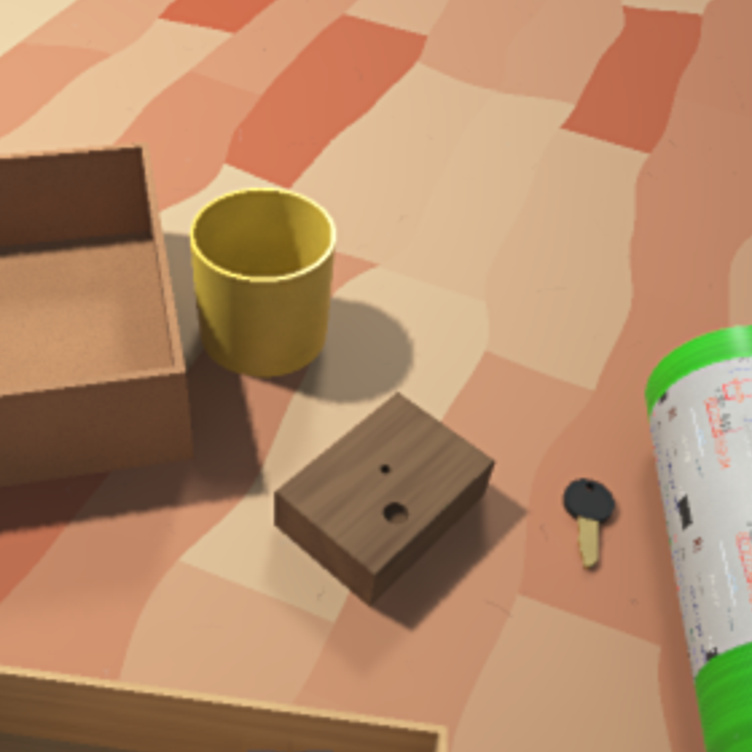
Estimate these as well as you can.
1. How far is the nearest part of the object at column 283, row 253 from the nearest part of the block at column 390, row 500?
4.7 cm.
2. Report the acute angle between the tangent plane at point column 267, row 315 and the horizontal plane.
89°.
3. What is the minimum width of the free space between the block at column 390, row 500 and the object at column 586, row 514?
3.0 cm.
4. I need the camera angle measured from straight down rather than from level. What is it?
43°.
